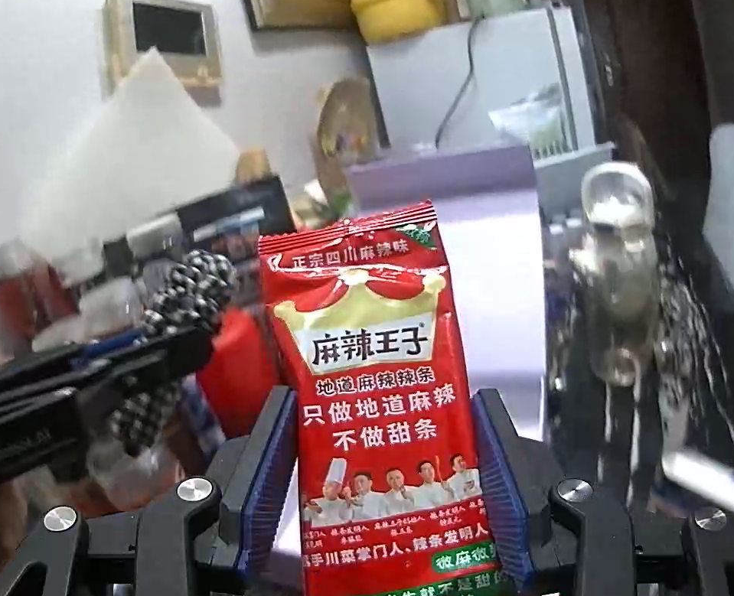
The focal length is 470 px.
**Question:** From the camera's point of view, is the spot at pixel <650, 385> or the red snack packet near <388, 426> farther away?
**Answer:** spot at pixel <650, 385>

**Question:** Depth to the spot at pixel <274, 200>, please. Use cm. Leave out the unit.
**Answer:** 52.7

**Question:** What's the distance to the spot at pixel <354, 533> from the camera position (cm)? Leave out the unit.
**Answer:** 10.1

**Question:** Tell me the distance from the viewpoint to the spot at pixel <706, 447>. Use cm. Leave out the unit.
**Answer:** 33.3

